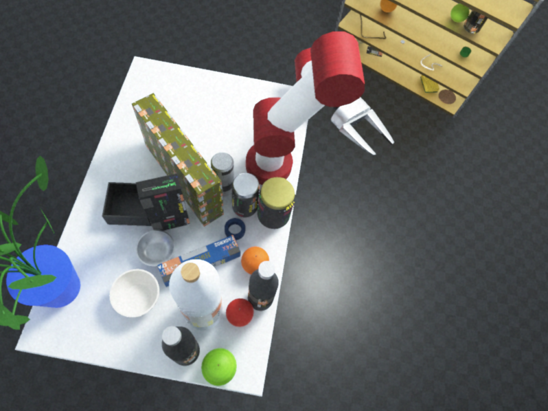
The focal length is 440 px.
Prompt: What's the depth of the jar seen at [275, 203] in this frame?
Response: 96 centimeters

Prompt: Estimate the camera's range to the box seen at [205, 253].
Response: 99 centimeters

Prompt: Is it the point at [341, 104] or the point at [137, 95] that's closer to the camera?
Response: The point at [341, 104]

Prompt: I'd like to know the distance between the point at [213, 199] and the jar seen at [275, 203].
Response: 14 centimeters

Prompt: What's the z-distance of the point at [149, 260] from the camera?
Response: 101 centimeters

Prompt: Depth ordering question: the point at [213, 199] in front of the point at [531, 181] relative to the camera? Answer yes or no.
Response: Yes

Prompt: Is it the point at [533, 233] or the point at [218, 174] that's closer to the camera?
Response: The point at [218, 174]

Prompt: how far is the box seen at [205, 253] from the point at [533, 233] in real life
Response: 166 centimeters

